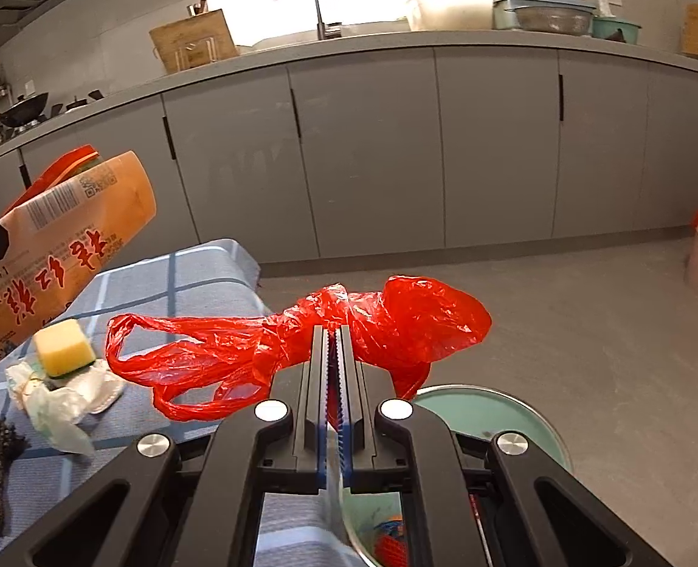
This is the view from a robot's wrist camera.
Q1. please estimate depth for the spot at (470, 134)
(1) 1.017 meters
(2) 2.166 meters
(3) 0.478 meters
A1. (1) 1.017 meters

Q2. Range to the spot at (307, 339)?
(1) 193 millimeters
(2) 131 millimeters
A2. (2) 131 millimeters

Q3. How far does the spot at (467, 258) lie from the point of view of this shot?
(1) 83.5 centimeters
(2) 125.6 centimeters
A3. (2) 125.6 centimeters

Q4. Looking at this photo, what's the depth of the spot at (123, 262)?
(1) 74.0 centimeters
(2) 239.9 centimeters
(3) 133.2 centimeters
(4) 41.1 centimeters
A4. (3) 133.2 centimeters

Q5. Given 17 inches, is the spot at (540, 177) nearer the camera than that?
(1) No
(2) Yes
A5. (1) No

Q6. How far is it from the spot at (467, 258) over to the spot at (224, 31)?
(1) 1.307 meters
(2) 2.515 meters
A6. (1) 1.307 meters

